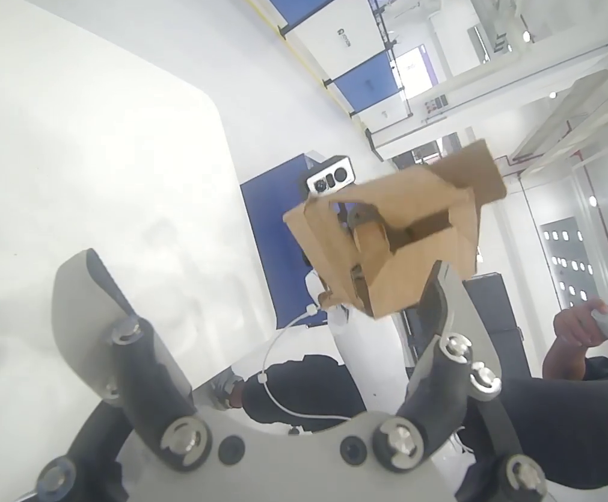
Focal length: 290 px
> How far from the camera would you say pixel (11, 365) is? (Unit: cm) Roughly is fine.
approximately 26 cm
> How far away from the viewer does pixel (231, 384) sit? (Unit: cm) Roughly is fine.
approximately 120 cm
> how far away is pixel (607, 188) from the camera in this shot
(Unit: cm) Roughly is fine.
approximately 502 cm
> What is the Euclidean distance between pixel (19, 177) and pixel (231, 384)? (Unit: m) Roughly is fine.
approximately 1.10 m
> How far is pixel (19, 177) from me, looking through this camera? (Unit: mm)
approximately 305 mm
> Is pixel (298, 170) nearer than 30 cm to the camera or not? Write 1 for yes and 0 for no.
0
